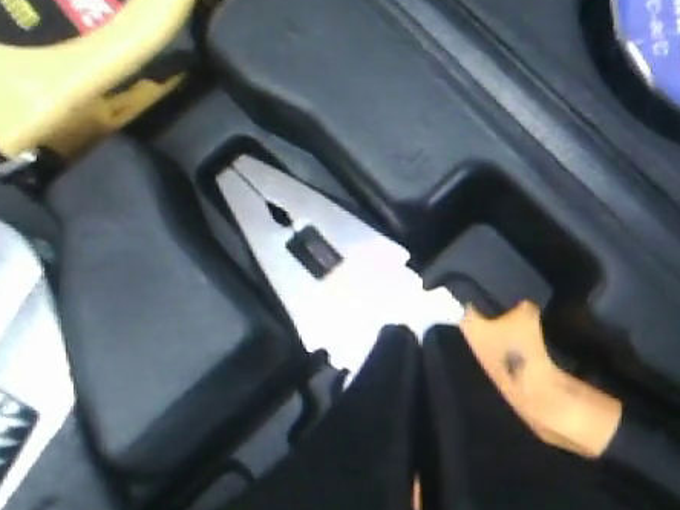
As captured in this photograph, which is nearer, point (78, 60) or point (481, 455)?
point (481, 455)

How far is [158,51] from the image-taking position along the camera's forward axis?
14.3 centimetres

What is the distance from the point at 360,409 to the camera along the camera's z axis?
0.090m

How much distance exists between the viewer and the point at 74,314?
0.453ft

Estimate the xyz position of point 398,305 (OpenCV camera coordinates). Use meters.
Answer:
(0.011, 0.009, 0.143)

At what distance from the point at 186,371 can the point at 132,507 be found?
25mm

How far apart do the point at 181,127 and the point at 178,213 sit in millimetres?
28

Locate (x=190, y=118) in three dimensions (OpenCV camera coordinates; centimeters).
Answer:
(-3.1, -2.9, 16.0)

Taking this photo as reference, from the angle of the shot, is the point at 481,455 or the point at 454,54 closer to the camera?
the point at 481,455

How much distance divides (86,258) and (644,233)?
0.099m

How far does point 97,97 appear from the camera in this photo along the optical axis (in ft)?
0.469

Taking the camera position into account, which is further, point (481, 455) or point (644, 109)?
point (644, 109)

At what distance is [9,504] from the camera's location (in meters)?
0.136

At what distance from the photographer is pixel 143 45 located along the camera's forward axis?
0.141 metres

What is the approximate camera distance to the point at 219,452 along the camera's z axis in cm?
14.5

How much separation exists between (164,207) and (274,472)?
0.244 ft

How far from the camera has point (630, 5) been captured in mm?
138

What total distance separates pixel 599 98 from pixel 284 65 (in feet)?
0.194

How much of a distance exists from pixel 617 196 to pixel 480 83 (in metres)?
0.032

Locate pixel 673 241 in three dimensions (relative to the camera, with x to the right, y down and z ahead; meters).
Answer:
(0.059, -0.002, 0.130)

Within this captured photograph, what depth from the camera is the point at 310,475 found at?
0.075m
